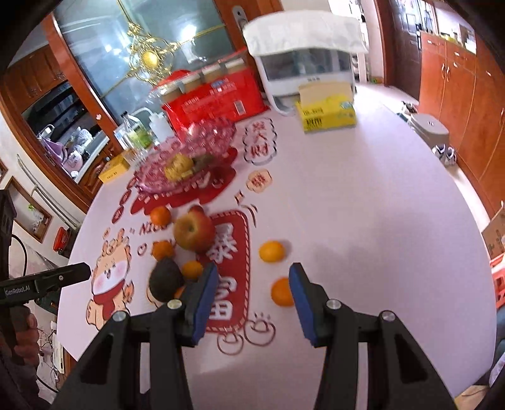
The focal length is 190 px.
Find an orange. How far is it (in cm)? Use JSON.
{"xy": [281, 295], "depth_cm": 21.1}
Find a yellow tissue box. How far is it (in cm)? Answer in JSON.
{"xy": [335, 111], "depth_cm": 35.6}
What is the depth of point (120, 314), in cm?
6.4
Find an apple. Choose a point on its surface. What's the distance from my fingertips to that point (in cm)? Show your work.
Where the fingertips would meet: at (254, 270), depth: about 12.9 cm
Apple: at (193, 229), depth: about 28.5 cm
Forward = object depth - fingertip depth = 28.5 - 12.9 = 15.6 cm
Right of the fingertips: about -9.2 cm
Down from the fingertips: about -1.7 cm
Distance = sqrt(forward^2 + right^2 + down^2) = sqrt(15.6^2 + (-9.2)^2 + (-1.7)^2) = 18.2 cm
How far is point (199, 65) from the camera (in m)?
0.501
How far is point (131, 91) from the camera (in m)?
0.537
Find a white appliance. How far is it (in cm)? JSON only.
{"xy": [286, 60], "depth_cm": 35.0}
